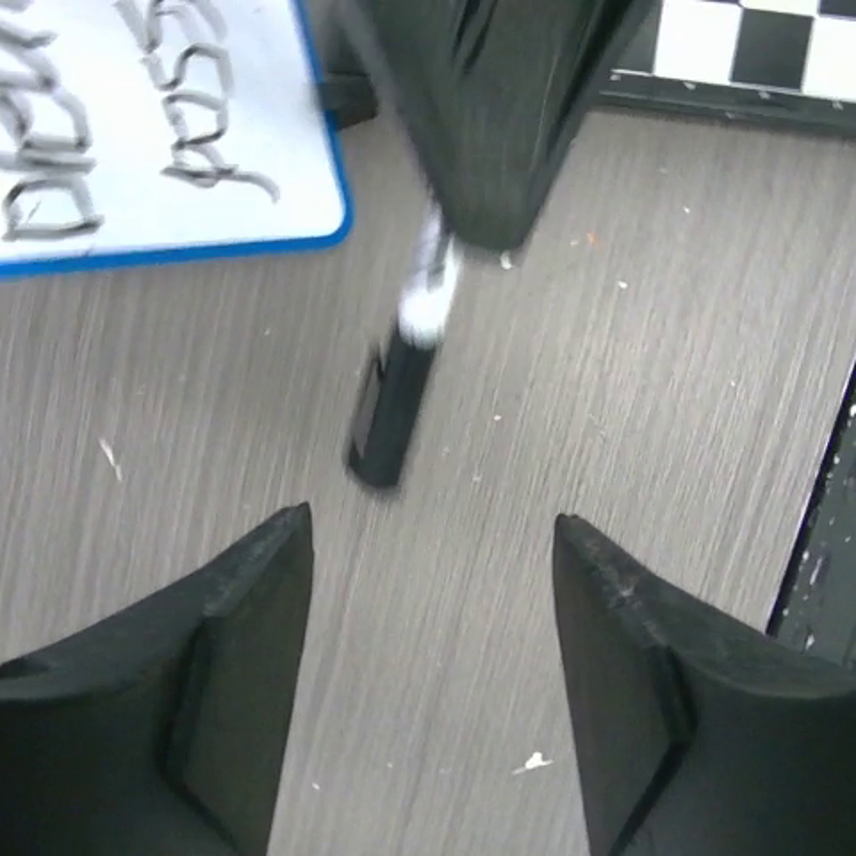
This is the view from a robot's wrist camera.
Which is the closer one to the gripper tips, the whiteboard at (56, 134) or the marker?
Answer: marker
